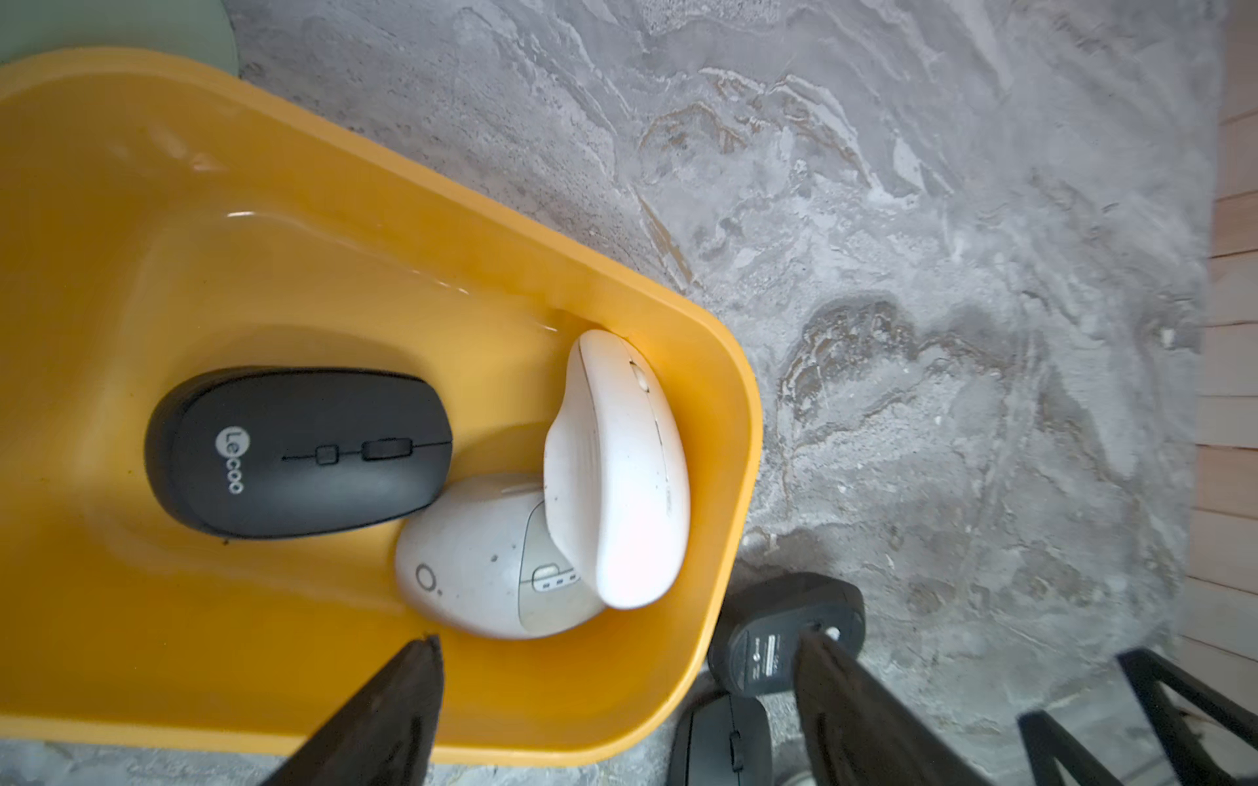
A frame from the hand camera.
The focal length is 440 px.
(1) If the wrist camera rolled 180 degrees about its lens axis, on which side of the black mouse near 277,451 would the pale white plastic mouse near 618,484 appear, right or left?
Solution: Left
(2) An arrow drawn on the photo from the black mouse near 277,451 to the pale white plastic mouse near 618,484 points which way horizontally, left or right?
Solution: Right
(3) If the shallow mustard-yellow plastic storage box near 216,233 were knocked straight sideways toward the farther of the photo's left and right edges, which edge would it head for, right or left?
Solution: Right
